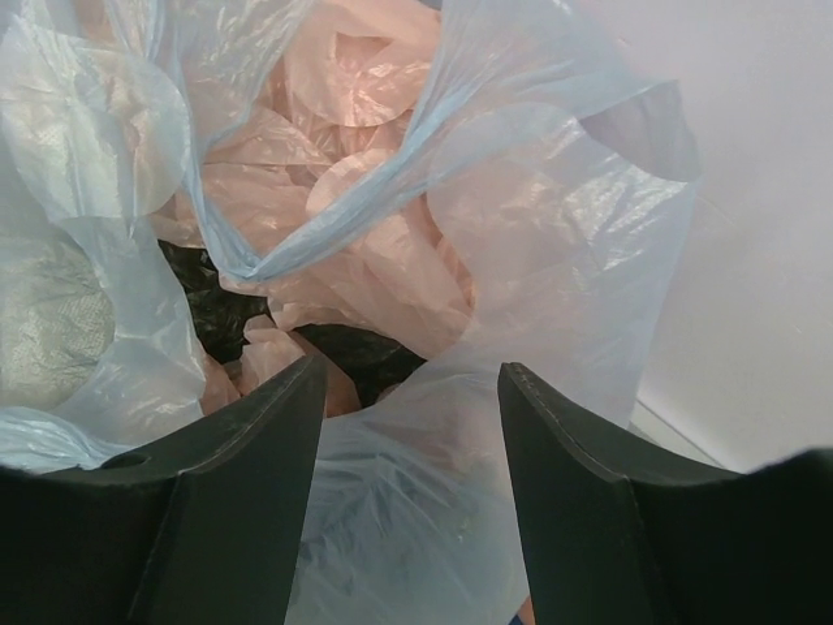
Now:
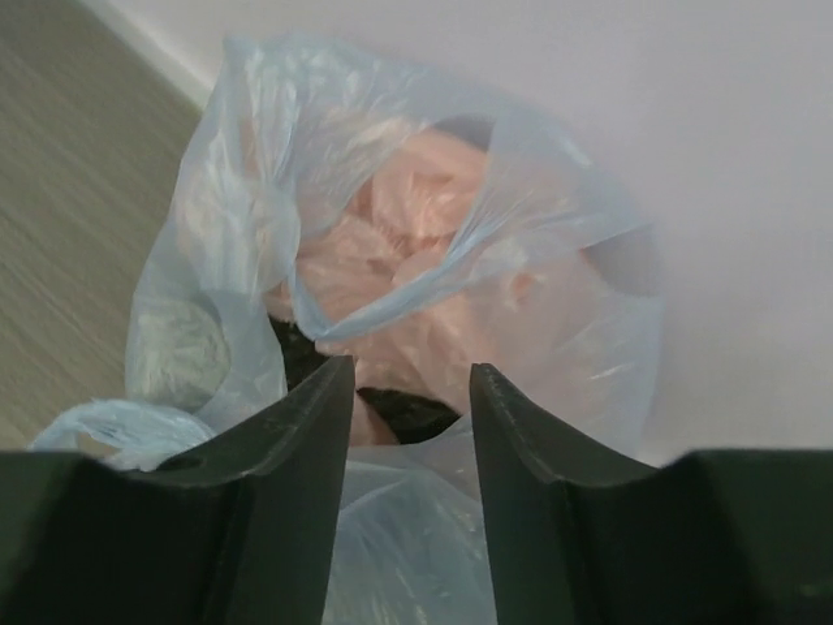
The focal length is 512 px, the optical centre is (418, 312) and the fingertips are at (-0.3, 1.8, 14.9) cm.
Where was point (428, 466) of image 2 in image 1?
[397, 438]
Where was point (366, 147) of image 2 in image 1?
[273, 5]
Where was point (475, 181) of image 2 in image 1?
[420, 45]
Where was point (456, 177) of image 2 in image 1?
[393, 40]
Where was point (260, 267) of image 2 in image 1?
[140, 179]
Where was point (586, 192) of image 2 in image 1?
[574, 42]
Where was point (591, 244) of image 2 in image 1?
[595, 111]
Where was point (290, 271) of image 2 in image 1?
[193, 188]
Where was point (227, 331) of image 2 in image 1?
[101, 273]
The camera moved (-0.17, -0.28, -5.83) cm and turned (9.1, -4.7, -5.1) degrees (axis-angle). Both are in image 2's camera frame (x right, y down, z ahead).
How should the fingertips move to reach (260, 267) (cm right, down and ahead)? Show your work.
Same point in image 1: (140, 179)
Lens distortion: small
Corrected for the turn = (140, 179) rotated by (-9.1, 4.7, 5.1) degrees = (208, 246)
Parallax in x = 208 − 260 = -52 px
Pixels from centre = 208 − 418 = -210 px
Depth = (focal length × move right − pixels from centre × move ahead) / parallax = (512 × (-0.17) − (-210) × (-5.83)) / (-52) = (-87.04 − 1224.3) / (-52) = -1311.34 / (-52) = 25.2 cm
Right of the camera = (x − centre x) × depth / focal length = (260 − 418) × 25.2 / 512 = -7.8 cm
Down from the camera = (y − centre y) × depth / focal length = (267 − 312) × 25.2 / 512 = -2.2 cm
Offset = (right, down, depth) − fingertips = (-7.8, -2.2, 25.2) − (-0.3, 1.8, 14.9) = (-7.5, -4.0, 10.3) cm
Between the fingers? no
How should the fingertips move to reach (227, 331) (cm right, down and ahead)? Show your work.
Same point in image 1: (101, 273)
Lens distortion: small
Corrected for the turn = (101, 273) rotated by (-9.1, 4.7, 5.1) degrees = (158, 329)
Parallax in x = 158 − 227 = -69 px
Pixels from centre = 158 − 418 = -260 px
Depth = (focal length × move right − pixels from centre × move ahead) / parallax = (512 × (-0.17) − (-260) × (-5.83)) / (-69) = (-87.04 − 1515.8) / (-69) = -1602.84 / (-69) = 23.2 cm
Right of the camera = (x − centre x) × depth / focal length = (227 − 418) × 23.2 / 512 = -8.7 cm
Down from the camera = (y − centre y) × depth / focal length = (331 − 312) × 23.2 / 512 = 0.9 cm
Offset = (right, down, depth) − fingertips = (-8.7, 0.9, 23.2) − (-0.3, 1.8, 14.9) = (-8.4, -0.9, 8.3) cm
Between the fingers? no
